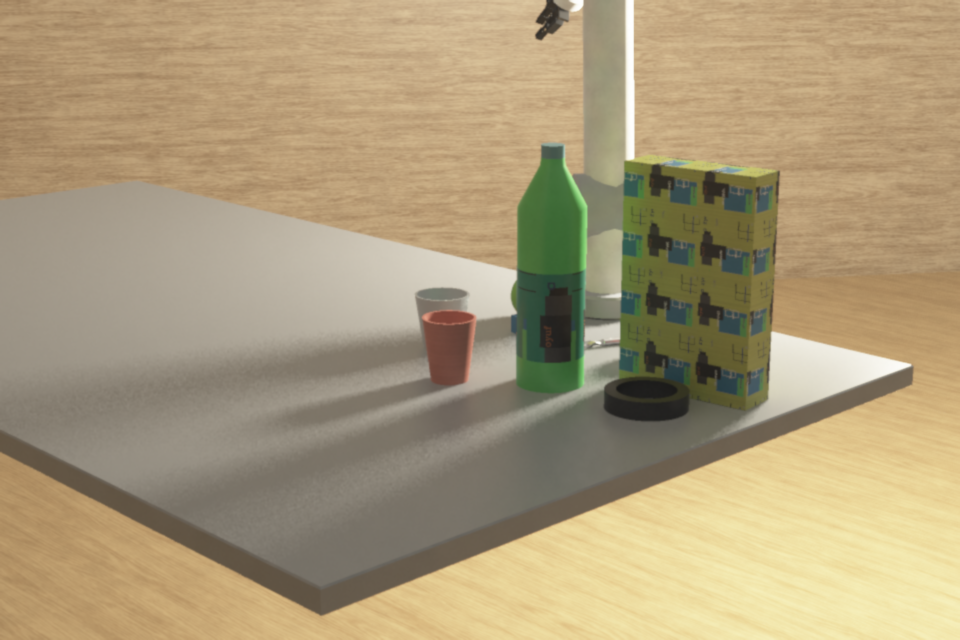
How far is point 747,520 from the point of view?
3562mm

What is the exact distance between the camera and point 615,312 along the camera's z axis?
2350mm

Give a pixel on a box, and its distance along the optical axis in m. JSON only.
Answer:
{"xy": [699, 276], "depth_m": 1.951}

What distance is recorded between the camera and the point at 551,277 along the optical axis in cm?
197.8

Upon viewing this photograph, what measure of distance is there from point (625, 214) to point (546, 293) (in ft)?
0.47

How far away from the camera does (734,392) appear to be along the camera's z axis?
195.4cm

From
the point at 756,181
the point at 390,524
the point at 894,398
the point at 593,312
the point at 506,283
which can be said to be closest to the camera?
the point at 390,524

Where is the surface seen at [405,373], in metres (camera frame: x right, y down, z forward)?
(-0.098, 0.071, 2.100)

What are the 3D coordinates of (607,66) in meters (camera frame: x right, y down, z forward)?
(0.185, -0.367, 2.303)

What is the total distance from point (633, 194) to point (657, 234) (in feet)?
0.19

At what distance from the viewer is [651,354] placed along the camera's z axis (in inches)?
79.54

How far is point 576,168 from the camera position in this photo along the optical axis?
550.7 cm

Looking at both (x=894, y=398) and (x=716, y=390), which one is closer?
(x=716, y=390)

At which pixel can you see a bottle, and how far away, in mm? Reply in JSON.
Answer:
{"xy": [551, 279], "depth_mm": 1979}

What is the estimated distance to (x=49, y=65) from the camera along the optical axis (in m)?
5.11

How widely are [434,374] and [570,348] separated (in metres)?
0.18

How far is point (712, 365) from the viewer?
196.6 cm

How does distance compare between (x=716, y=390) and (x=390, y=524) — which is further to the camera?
(x=716, y=390)

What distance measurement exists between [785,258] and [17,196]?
2.67 meters
